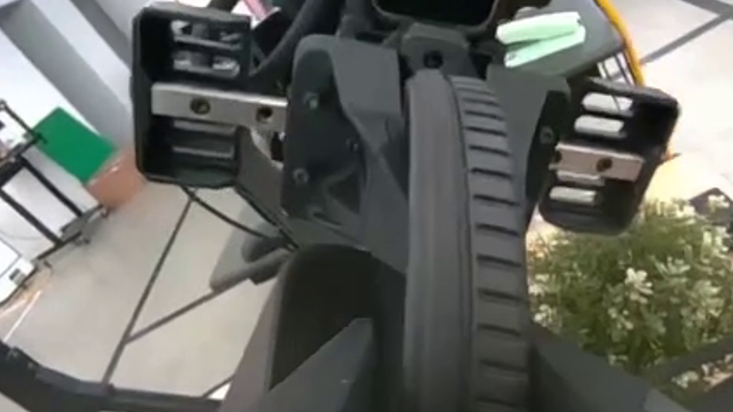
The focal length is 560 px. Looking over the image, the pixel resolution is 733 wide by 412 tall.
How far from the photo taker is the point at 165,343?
3.143m

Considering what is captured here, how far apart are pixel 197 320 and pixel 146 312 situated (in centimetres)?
62.3

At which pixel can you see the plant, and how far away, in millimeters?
[652, 298], 346 millimeters

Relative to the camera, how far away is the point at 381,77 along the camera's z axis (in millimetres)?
158

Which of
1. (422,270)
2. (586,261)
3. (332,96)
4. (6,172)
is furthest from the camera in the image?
(6,172)

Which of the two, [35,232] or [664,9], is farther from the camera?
[35,232]

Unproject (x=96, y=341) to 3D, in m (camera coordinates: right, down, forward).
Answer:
(-1.729, 0.872, 3.645)

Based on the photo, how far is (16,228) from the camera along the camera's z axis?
5.636 m

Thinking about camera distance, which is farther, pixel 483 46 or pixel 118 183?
pixel 118 183

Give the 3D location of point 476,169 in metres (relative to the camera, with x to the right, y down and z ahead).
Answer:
(0.019, -0.006, 0.099)

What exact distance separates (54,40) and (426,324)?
22.697 feet

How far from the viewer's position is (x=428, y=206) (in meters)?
0.095

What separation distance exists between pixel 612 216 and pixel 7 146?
630.4cm

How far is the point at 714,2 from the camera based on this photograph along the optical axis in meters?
2.689

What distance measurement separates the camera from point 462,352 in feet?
0.269

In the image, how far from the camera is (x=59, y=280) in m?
5.123

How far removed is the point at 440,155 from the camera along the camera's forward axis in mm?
101

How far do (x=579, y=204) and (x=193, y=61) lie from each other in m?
0.148
